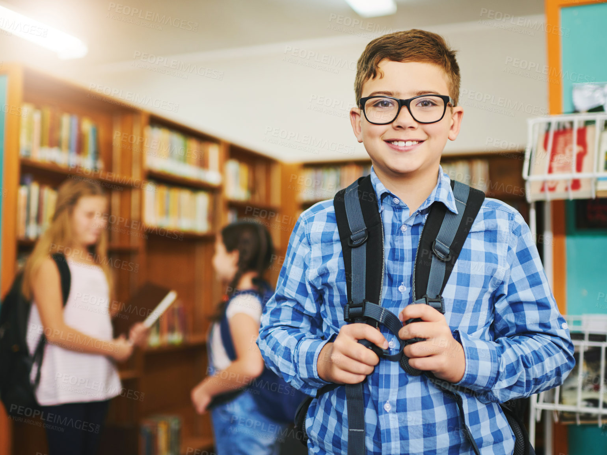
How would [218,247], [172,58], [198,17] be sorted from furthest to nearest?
[172,58] → [198,17] → [218,247]

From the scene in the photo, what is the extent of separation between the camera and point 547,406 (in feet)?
4.11

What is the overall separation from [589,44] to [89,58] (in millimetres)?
5951

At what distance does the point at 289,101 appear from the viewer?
5783mm

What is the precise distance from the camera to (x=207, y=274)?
165 inches

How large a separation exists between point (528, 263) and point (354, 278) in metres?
0.31

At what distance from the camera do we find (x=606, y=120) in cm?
136

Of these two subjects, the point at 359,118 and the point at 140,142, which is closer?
the point at 359,118

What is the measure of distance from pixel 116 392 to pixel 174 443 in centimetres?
108

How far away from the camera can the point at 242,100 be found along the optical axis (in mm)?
5926

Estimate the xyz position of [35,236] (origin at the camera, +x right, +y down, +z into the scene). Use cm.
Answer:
(-137, 5, 263)

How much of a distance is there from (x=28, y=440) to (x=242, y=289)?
1.35 m

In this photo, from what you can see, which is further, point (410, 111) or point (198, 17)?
point (198, 17)

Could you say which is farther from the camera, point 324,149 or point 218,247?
point 324,149

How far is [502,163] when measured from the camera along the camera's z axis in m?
4.56

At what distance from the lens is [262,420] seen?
233 centimetres

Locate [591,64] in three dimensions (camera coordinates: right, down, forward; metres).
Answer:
(0.80, -0.45, 1.46)

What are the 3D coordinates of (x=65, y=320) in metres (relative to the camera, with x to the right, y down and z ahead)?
(-1.12, 0.44, 2.42)

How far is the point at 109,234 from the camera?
3254 millimetres

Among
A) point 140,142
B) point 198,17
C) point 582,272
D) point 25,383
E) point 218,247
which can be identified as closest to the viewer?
point 582,272

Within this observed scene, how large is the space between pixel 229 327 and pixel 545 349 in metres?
1.76

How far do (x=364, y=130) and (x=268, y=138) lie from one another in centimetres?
499

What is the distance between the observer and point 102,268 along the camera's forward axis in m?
2.78
